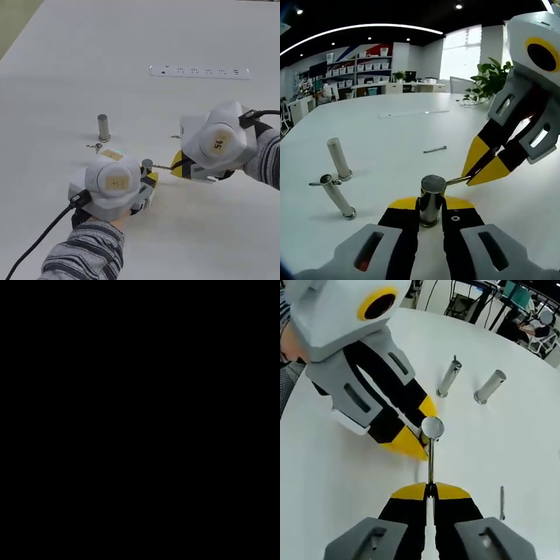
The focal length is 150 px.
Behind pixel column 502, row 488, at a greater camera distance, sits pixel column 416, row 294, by 2100 mm.
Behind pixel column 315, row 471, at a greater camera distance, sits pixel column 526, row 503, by 30 mm.
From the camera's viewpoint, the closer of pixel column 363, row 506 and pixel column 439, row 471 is pixel column 363, row 506.
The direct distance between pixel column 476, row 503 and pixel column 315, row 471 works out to 202 mm.
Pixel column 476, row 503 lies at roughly 154 mm from the camera.
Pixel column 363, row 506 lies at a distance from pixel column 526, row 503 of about 240 mm.
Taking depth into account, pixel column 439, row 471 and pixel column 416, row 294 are 3457 mm apart.
